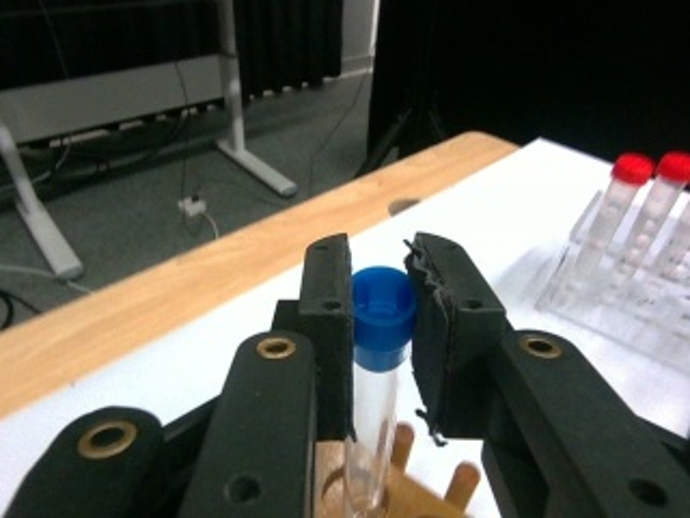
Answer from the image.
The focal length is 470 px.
The z-distance from the camera to the blue cap at pixel (382,314) is 9.0 centimetres.
The z-distance from the camera to pixel (80,283) is 125.4 centimetres.
The z-distance from the camera to pixel (572,285) is 34.2 centimetres.
The z-distance from the camera to pixel (128,273) is 130.4 centimetres.
The z-distance from the camera to pixel (675,417) is 29.5 centimetres.
The z-distance from the camera to pixel (76,199) is 157.7 centimetres.
Comparing pixel (490,452) with pixel (184,203), the object at greater depth is pixel (184,203).
